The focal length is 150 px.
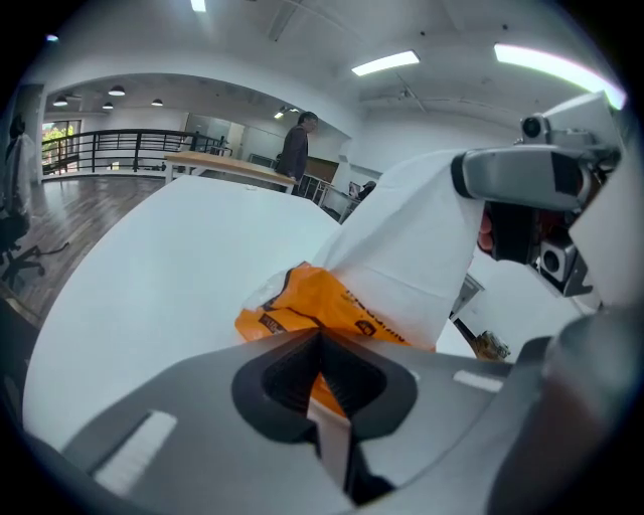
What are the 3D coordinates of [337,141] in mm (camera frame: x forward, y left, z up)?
(3414, -504, 2981)

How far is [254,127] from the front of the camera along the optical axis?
3.80m

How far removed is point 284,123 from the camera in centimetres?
400.3

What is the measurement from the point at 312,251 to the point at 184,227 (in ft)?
0.84

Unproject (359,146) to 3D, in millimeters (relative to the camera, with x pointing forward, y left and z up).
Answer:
(2943, -936, 2463)

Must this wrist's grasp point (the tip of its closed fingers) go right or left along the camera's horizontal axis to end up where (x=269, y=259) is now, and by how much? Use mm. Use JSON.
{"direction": "left", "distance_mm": 93}

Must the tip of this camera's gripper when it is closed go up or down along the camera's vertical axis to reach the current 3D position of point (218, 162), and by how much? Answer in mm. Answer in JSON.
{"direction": "up", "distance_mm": 767}

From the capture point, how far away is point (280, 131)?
13.745 feet

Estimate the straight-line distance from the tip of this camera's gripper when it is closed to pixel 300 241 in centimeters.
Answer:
25.2

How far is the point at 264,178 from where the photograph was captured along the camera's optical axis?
119.1cm

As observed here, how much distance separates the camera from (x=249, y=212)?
35.9 centimetres

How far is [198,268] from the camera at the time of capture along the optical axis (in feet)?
0.57

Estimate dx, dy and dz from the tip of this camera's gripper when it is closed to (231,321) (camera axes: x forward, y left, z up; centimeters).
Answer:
(3.5, 10.2, -1.9)

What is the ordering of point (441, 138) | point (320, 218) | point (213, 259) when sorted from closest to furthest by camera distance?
1. point (213, 259)
2. point (320, 218)
3. point (441, 138)

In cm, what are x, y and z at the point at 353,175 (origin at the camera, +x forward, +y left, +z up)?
(321.9, -81.5, 183.7)

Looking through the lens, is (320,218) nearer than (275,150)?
Yes

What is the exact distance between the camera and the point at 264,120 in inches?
147.51

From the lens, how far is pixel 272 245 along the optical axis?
0.29 metres

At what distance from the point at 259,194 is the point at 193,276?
439mm

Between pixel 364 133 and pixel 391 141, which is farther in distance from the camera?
pixel 364 133

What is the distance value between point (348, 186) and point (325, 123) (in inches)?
58.87

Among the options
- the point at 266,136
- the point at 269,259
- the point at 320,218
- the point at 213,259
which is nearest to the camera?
the point at 213,259

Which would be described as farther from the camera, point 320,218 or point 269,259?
point 320,218

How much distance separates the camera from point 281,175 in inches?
52.71

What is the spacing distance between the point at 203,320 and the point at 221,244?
0.459 feet

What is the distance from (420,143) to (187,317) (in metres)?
3.23

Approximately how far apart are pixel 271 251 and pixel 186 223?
0.17 m
